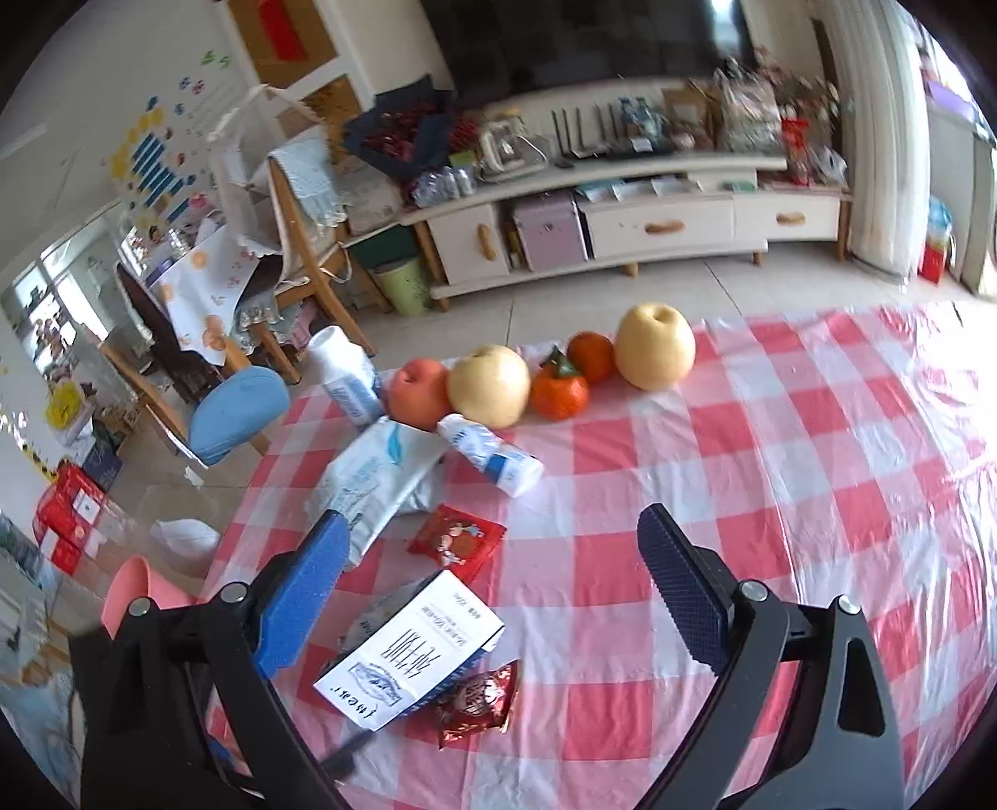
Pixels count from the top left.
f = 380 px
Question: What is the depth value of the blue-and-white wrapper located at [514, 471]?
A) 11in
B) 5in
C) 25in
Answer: A

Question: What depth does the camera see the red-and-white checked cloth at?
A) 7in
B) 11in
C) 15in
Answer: B

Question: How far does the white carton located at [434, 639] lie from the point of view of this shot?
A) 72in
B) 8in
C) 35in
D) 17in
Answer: B

